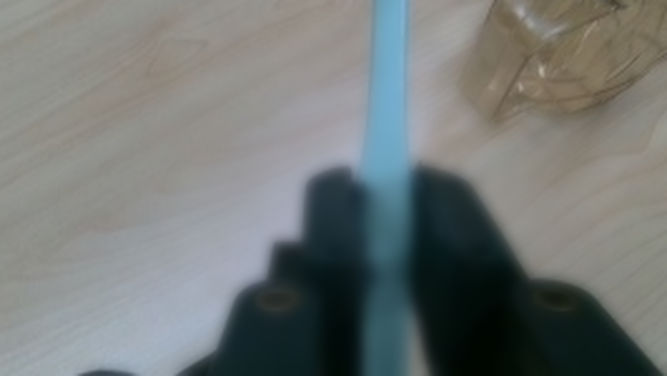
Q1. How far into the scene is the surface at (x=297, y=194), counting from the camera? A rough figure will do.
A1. Approx. 24 centimeters

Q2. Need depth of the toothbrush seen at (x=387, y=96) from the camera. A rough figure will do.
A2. Approx. 9 centimeters

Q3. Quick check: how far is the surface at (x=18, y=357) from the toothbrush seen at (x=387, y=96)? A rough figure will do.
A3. Approx. 19 centimeters

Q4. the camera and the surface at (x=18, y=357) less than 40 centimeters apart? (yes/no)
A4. Yes

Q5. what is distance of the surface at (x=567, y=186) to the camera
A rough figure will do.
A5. Approx. 25 centimeters

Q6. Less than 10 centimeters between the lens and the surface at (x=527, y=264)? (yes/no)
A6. No

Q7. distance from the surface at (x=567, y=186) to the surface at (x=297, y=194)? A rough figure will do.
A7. Approx. 12 centimeters

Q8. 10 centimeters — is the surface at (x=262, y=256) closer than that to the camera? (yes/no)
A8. No

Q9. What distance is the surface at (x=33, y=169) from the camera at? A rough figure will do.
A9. Approx. 23 centimeters

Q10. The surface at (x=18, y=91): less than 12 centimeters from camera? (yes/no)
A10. No

